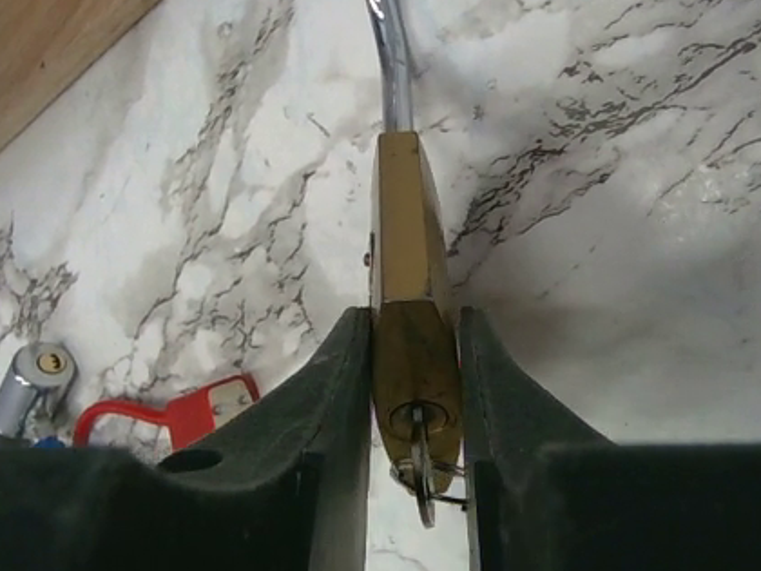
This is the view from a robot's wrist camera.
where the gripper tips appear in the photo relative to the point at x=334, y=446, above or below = Above.
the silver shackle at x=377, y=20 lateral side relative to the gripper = Left.
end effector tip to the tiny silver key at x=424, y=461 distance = 1 inch.
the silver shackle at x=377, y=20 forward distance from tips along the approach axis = 3 inches.
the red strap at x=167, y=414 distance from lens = 10 inches.
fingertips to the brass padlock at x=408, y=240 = 1 inch.
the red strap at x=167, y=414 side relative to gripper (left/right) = Left.
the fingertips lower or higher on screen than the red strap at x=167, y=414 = Higher.
